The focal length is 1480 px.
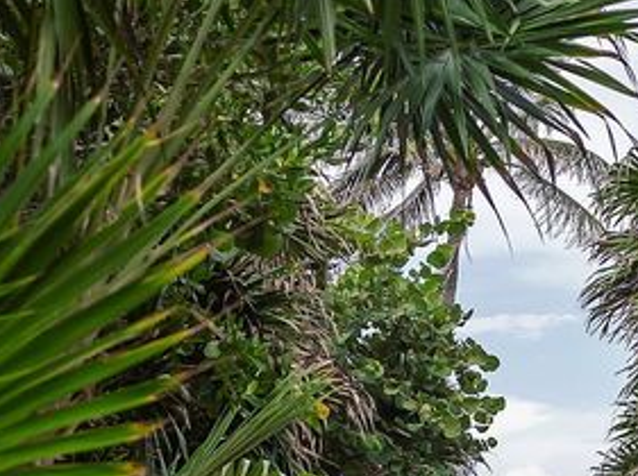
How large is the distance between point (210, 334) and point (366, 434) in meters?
1.58

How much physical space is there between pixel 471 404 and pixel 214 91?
206 inches

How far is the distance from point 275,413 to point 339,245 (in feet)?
8.05

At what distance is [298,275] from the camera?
23.3 ft

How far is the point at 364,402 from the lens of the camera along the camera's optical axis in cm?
780

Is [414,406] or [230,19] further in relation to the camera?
[414,406]

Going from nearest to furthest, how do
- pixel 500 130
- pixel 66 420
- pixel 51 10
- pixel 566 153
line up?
pixel 66 420 → pixel 51 10 → pixel 500 130 → pixel 566 153

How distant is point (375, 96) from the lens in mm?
4634

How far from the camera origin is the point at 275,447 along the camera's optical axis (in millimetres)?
6903

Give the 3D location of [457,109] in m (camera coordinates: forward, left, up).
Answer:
(4.56, -0.43, 0.40)

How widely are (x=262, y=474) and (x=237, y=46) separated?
238 centimetres

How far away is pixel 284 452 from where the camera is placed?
6.96 meters

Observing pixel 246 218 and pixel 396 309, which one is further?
pixel 396 309

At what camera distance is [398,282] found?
321 inches

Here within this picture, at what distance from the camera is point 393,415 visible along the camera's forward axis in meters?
8.16

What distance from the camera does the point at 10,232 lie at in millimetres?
2329

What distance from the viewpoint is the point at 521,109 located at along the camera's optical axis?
484 cm

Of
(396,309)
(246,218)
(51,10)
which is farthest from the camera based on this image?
(396,309)

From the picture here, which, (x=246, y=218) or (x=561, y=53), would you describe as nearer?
(x=561, y=53)

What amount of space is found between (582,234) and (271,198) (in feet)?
74.5

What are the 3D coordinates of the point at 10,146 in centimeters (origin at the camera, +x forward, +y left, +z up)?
(245, 51, 15)

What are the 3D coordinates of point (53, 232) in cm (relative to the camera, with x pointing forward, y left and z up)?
(247, 44, 1)

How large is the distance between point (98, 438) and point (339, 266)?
6086 millimetres
